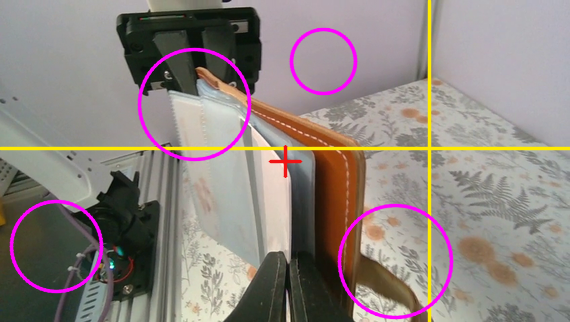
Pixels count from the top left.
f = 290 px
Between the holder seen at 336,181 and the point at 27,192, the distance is 36 in.
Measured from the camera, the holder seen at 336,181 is 3 in away.
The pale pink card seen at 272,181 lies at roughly 4 in from the camera.
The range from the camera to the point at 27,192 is 28 in.
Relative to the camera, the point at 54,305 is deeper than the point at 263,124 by 15 in.
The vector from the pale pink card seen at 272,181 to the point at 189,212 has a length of 21 in.
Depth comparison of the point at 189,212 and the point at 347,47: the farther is the point at 347,47.
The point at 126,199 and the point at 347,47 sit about 23 in from each other.
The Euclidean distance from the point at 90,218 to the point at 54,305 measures 7 in.
